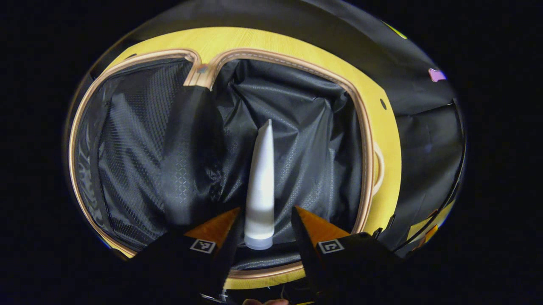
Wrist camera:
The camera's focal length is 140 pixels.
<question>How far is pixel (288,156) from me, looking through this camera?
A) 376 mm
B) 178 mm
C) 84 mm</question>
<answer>B</answer>
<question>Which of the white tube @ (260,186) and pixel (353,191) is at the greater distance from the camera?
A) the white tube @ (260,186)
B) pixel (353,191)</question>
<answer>B</answer>
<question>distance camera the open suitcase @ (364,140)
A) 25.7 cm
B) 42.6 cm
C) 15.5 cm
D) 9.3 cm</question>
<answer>C</answer>
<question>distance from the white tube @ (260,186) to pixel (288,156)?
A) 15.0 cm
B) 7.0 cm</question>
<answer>B</answer>
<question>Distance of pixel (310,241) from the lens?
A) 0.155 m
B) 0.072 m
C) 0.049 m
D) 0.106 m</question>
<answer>B</answer>
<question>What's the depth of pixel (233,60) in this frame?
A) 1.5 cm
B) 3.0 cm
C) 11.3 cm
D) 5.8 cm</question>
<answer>C</answer>
